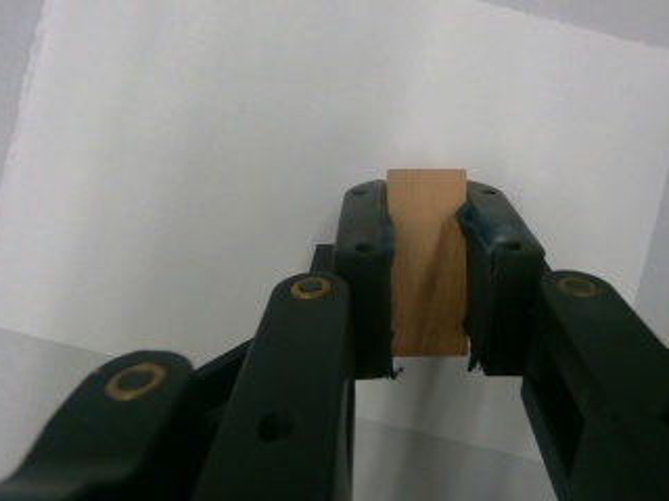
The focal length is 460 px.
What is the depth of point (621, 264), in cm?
10.9
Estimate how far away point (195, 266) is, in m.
0.106
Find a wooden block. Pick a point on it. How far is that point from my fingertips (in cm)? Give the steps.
Where the fingertips would meet: pixel (417, 231), depth ≈ 10.8 cm
Wooden block: pixel (425, 193), depth ≈ 9.7 cm
Ahead = object depth - fingertip depth = 9.7 - 10.8 = -1.1 cm
Right of the fingertips ≈ 0.1 cm
Down from the fingertips ≈ -0.8 cm
Straight-line distance = √(ahead² + right² + down²) = √((-1.1)² + 0.1² + (-0.8)²) = 1.4 cm
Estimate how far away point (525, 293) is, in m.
0.082
